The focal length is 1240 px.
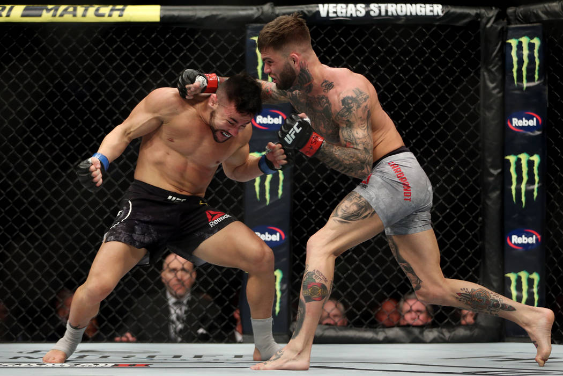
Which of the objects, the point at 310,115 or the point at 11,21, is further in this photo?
the point at 11,21

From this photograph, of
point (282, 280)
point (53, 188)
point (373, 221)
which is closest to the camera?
point (373, 221)

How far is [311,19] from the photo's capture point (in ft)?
19.6

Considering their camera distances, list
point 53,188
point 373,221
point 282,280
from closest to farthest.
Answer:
point 373,221, point 282,280, point 53,188

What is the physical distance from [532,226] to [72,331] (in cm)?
250

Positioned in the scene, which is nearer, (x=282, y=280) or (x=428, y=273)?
(x=428, y=273)

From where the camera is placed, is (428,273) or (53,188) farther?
(53,188)

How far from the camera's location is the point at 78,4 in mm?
7316

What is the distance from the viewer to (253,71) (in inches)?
234

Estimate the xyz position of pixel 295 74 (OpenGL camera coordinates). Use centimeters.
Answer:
(5, 37, -410)

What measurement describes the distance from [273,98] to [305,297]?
3.56ft

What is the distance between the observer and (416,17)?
233 inches

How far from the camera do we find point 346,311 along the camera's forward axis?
6.63 meters

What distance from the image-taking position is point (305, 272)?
3879 mm

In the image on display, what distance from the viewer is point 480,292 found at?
4336mm

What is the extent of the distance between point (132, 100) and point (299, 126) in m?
3.43

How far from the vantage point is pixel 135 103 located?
23.5 feet

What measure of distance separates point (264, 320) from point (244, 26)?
81.2 inches

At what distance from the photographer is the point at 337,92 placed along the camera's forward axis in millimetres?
3986

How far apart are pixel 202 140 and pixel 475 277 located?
277cm

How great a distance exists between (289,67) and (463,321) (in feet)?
8.06

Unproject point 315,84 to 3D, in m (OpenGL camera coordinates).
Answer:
(0.11, 0.34, -4.10)

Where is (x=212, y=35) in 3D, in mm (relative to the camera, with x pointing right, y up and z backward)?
(-362, 798, -6512)
